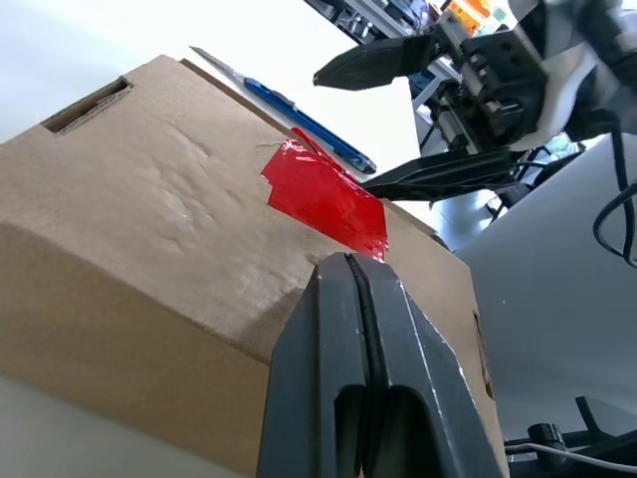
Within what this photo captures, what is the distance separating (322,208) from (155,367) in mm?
69

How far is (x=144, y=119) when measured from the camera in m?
0.109

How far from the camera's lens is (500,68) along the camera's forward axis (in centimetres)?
18.0

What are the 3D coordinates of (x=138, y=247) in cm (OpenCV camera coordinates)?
(-3.9, 0.2, 8.5)

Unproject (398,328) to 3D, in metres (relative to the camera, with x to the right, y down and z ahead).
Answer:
(0.014, 0.015, 0.065)

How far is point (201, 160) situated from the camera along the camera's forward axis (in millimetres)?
111

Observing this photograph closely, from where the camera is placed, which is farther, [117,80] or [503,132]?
[503,132]

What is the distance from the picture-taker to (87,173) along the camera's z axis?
89mm

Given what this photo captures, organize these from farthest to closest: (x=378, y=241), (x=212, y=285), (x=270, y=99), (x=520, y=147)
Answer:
(x=270, y=99) → (x=520, y=147) → (x=378, y=241) → (x=212, y=285)

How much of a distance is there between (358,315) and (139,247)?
50 mm

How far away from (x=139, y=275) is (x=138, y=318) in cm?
1.1

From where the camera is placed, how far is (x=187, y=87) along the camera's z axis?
127mm

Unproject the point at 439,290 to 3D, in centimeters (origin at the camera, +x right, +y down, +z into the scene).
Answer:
(4.5, 1.9, 14.3)

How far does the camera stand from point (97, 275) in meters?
0.078

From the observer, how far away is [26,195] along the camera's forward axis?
0.077 meters

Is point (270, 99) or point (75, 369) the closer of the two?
point (75, 369)

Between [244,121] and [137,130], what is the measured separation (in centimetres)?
3.8

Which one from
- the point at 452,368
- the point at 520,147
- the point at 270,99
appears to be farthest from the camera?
the point at 270,99

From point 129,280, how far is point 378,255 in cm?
7.9

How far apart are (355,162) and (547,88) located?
0.615ft

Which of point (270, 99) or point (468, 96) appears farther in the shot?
point (270, 99)

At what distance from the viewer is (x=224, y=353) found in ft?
0.289

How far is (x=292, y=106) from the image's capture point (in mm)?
345
